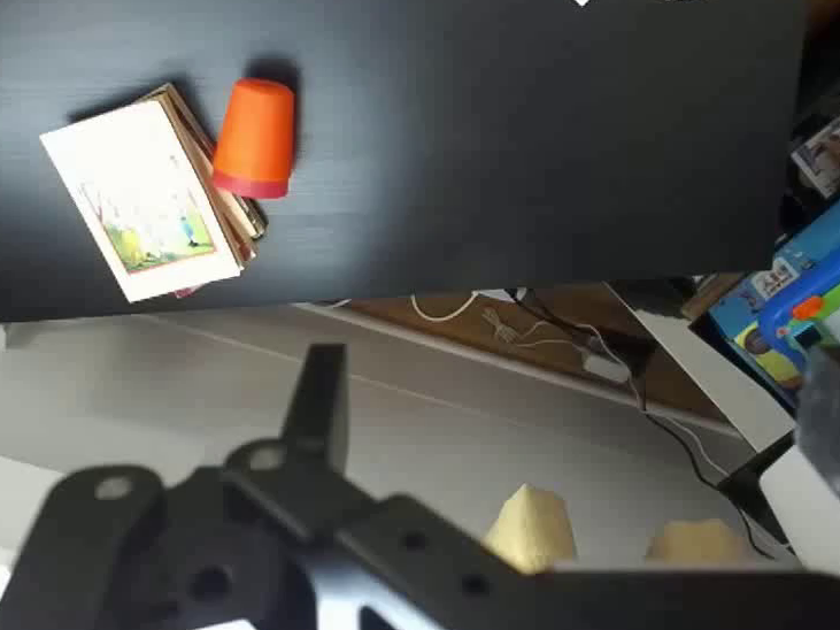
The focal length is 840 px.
the orange-red plastic cup aperture needed - 2.7 inches
depth to the orange-red plastic cup - 31.3 inches
the orange-red plastic cup major axis length - 4.3 inches
